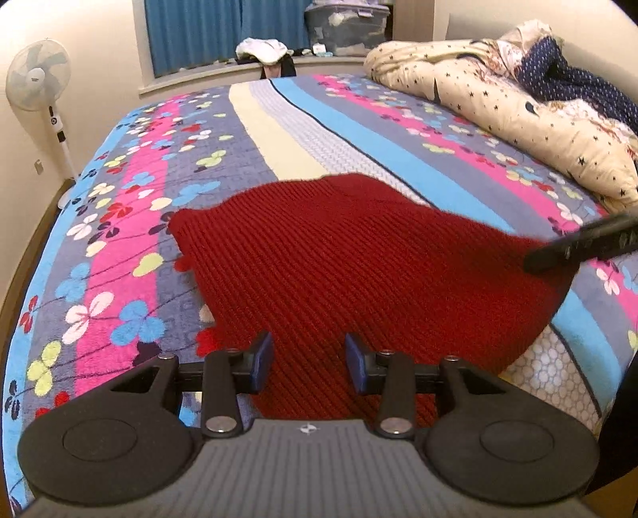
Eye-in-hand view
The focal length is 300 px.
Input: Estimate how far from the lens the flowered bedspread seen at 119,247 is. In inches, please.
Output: 14.9 inches
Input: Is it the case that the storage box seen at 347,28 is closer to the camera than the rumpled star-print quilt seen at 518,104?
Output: nope
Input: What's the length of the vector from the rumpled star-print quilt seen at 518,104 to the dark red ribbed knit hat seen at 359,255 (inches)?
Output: 36.8 inches
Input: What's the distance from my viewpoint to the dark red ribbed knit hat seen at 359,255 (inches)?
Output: 8.7 inches
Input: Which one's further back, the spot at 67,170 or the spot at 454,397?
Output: the spot at 67,170
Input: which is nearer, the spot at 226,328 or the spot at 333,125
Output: the spot at 226,328
